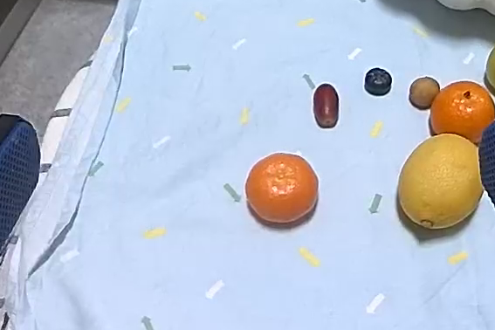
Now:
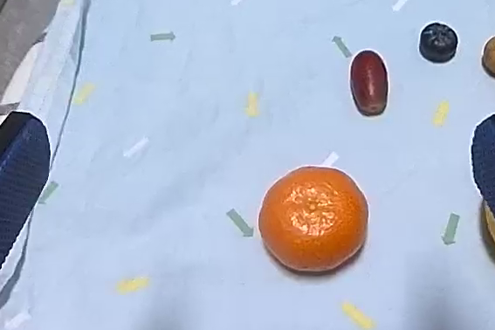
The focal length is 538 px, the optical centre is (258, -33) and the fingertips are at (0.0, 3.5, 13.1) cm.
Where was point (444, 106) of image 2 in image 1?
[379, 124]
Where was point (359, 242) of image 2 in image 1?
[312, 203]
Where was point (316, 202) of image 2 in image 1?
[284, 173]
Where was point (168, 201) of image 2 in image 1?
[182, 177]
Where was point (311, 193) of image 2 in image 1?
[281, 167]
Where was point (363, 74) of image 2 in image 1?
[322, 100]
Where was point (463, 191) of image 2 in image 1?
[388, 180]
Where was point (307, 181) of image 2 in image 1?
[279, 160]
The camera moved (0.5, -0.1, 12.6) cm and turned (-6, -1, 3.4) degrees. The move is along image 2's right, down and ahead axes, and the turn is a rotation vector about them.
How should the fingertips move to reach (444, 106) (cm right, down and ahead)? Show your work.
Same point in image 1: (379, 124)
Lens distortion: too large to triangulate
Depth ≈ 25.8 cm
Right of the camera ≈ 9.6 cm
Down from the camera ≈ 7.1 cm
From the fingertips = (right, down, depth) - fingertips = (9.6, 7.1, 25.8) - (0.0, 3.5, 13.1) = (9.6, 3.6, 12.7) cm
Between the fingers? no
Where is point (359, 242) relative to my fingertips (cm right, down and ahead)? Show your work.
Same point in image 1: (312, 203)
Lens distortion: significant, but it mostly cancels in the depth
With the camera's turn undone = (312, 203) rotated by (6, 1, -3.4) degrees = (331, 135)
Disparity in y = 135 - 242 = -107 px
Pixels from centre = 135 - (-33) = 168 px
Depth = (focal length * move down - pixels from centre * move ahead) / disparity = (538 * (-0.1) - 168 * 12.6) / (-107) = (-53.8 - 2116.8) / (-107) = -2170.6 / (-107) = 20.3 cm
Right of the camera ≈ 4.3 cm
Down from the camera ≈ 11.6 cm
From the fingertips = (right, down, depth) - fingertips = (4.3, 11.6, 20.3) - (0.0, 3.5, 13.1) = (4.3, 8.1, 7.2) cm
Between the fingers? no
